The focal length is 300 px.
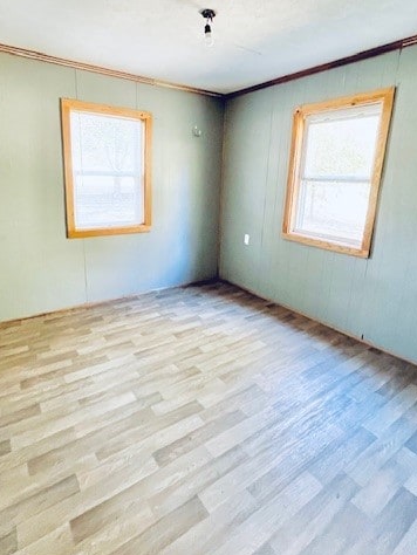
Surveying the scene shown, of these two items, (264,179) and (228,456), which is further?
(264,179)

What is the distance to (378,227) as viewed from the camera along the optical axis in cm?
266

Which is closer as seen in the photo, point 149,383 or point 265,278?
point 149,383

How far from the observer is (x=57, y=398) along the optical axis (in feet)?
6.84

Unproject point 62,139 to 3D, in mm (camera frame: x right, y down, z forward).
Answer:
(-1465, -1392, 2803)

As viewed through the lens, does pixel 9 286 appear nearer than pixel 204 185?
Yes

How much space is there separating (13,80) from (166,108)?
159cm

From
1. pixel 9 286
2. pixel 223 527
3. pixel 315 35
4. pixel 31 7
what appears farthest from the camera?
pixel 9 286

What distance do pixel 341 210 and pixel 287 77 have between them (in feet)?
5.06

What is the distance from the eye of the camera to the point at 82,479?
159 cm

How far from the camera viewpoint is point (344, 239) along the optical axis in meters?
3.01

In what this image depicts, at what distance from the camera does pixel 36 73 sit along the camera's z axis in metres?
2.53

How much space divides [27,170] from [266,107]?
269 centimetres

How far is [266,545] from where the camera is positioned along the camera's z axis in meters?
1.39

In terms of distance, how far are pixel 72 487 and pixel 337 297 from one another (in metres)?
2.61

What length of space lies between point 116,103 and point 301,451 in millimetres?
3437

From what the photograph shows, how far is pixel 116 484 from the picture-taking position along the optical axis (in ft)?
5.19

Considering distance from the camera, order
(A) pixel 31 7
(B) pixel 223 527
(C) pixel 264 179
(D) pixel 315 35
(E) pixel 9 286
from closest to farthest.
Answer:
(B) pixel 223 527
(A) pixel 31 7
(D) pixel 315 35
(E) pixel 9 286
(C) pixel 264 179

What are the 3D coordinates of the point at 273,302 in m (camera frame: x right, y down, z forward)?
(0.78, 0.27, 3.76)

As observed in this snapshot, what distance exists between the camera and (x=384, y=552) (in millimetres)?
1391

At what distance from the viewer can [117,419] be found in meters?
1.95

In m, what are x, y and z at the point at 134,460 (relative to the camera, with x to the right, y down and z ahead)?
(-0.40, 0.95, 1.71)

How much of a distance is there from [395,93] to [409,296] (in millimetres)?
1677
